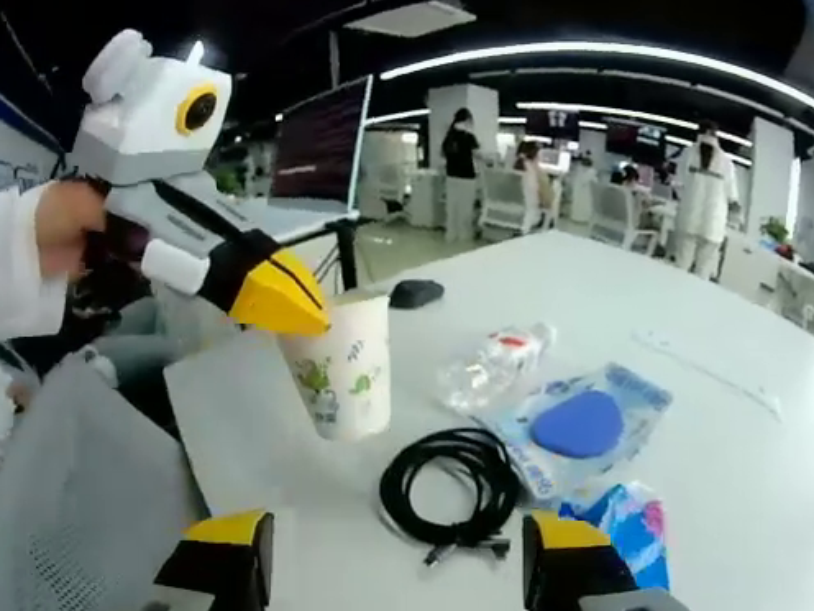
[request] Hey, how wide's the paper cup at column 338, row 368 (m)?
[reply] I'd say 0.057 meters.
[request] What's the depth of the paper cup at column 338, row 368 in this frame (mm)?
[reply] 186 millimeters from the camera.
